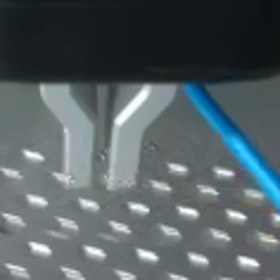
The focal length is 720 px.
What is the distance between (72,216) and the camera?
0.875ft

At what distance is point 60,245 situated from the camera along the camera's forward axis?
0.258m

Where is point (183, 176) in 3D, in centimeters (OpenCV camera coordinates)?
(1.7, 1.5, 29.4)

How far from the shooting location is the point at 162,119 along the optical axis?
309mm

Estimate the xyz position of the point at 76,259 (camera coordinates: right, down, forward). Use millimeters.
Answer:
(-22, 43, 257)

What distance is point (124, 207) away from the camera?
0.277 metres

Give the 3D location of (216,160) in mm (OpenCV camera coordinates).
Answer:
(32, 8, 305)

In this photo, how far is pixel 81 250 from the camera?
261 mm

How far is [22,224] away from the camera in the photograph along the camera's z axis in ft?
0.847

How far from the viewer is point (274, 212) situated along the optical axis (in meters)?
0.299

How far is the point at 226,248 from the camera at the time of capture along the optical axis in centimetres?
28.1

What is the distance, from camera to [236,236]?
28.5 centimetres

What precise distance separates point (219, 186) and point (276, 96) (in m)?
0.064
